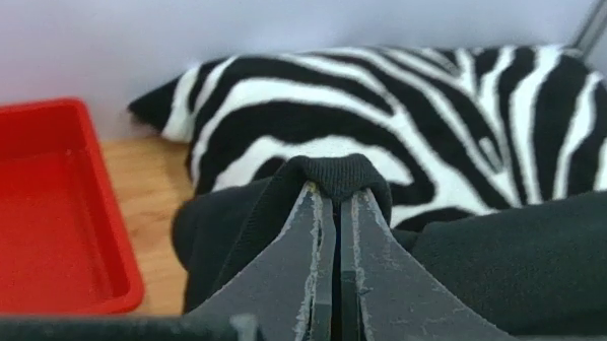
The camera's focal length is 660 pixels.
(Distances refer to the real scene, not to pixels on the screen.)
Q1. Between pixel (11,6) and pixel (349,190), how far is it? No need to be exact.
A1. 65 centimetres

Q2. how far away is pixel (379,7) from pixel (583,80)
No need to be exact.
A2. 31 centimetres

Q3. How far does the camera sit from pixel (349,190)? No need to be exact.
A3. 14 centimetres

Q4. quick q: pixel (22,296) farther from cam than pixel (583,80)? (Y/N)
A4. N

Q5. Depth of pixel (11,6) from the viewer? No need to be exact.
A5. 68 centimetres

Q6. What's the distance from my viewpoint to pixel (457,317)? No need to be exact.
A6. 8 centimetres

